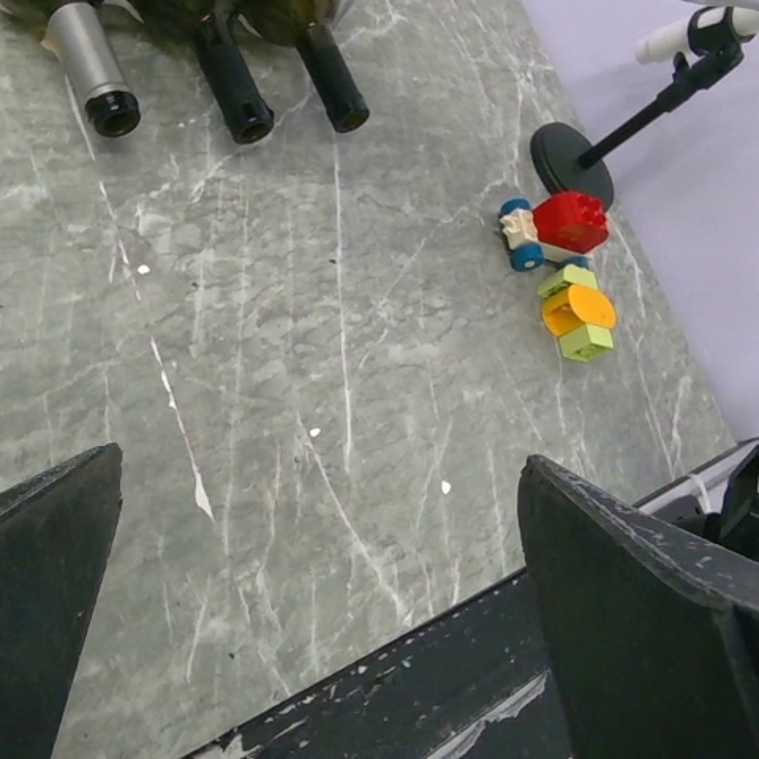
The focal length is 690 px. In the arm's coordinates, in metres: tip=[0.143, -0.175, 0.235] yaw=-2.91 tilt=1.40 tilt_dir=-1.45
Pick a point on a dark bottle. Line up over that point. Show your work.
Dark bottle: pixel (75, 35)
Where the gripper would land: (54, 603)
Gap right in the picture ≈ -0.063 m (measured in the arm's xy plane; from this camera angle, the point appears right of the landing spot)
Gap up in the picture ≈ 0.286 m
Picture right, in the arm's axes = (cos(yaw), sin(yaw)) = (cos(-2.91), sin(-2.91)) = (-0.973, -0.230)
Picture up, in the arm's axes = (-sin(yaw), cos(yaw)) = (0.230, -0.973)
Move = gap right × picture right + gap up × picture up = -0.063 × (-0.973, -0.230) + 0.286 × (0.230, -0.973) = (0.127, -0.264) m
Goal = tip + move = (0.143, -0.175) + (0.127, -0.264) = (0.270, -0.439) m
Distance to move = √(0.127² + (-0.264)²) = 0.293 m
Lined up to begin with (within 0.02 m)? 0.293 ≥ 0.02, so no
